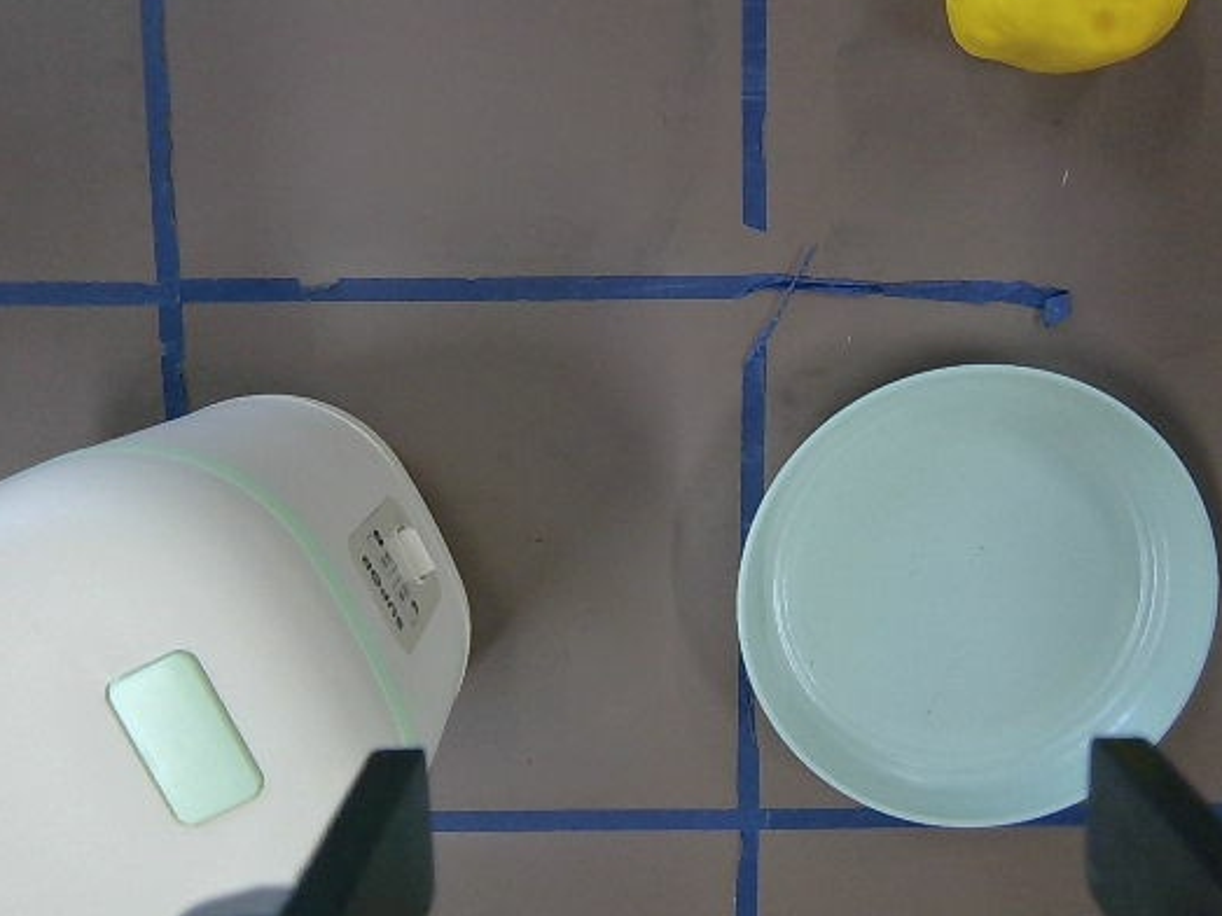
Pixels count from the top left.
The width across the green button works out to 2.6 centimetres.
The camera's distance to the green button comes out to 28.2 centimetres.
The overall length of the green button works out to 4.4 centimetres.
